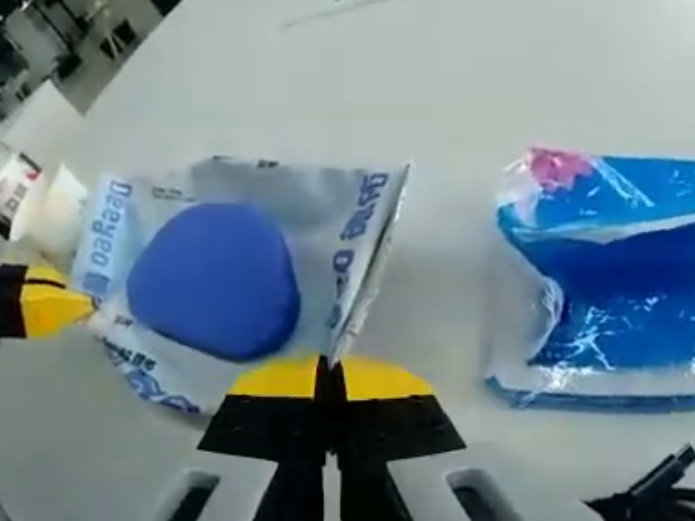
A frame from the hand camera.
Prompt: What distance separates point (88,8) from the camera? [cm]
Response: Approx. 338.1 centimetres.

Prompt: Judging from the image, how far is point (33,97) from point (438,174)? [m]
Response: Approx. 2.104 metres.

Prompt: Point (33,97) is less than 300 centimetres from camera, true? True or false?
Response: True.

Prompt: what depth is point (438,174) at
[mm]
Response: Approx. 190 millimetres.

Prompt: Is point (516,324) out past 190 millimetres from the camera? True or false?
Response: False.

